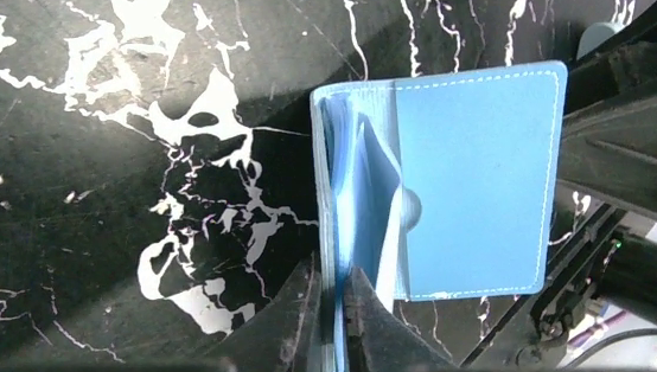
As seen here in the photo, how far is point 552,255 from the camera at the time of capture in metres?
0.367

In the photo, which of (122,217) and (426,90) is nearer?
(122,217)

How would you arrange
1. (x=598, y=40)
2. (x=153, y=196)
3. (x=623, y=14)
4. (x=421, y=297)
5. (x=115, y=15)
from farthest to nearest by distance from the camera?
(x=623, y=14), (x=598, y=40), (x=421, y=297), (x=153, y=196), (x=115, y=15)

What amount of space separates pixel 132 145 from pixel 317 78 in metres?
0.067

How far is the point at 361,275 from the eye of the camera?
12.6cm

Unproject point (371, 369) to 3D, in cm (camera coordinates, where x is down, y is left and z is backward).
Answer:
(2.6, -0.6, -7.1)

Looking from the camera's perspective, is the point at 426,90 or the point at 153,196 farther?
the point at 426,90

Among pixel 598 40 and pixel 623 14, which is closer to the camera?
pixel 598 40

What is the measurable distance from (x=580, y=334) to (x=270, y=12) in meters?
0.441

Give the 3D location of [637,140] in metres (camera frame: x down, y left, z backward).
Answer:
(-0.018, -0.122, -0.199)

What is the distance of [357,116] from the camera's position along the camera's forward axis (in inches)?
6.66

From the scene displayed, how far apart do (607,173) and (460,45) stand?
0.082m

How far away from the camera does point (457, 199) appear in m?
0.197

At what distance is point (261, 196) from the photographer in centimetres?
18.0

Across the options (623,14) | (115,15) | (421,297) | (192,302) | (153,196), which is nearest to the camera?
(115,15)

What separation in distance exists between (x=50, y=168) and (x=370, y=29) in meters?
0.115

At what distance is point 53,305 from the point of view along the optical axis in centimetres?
14.4

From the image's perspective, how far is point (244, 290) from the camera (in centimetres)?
18.8

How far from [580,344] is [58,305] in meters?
0.467

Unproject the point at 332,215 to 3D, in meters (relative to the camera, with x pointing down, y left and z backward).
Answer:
(0.008, -0.001, -0.133)

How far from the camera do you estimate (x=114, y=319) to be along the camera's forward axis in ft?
0.518

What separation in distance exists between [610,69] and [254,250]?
0.557 feet

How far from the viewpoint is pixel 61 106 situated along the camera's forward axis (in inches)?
5.13
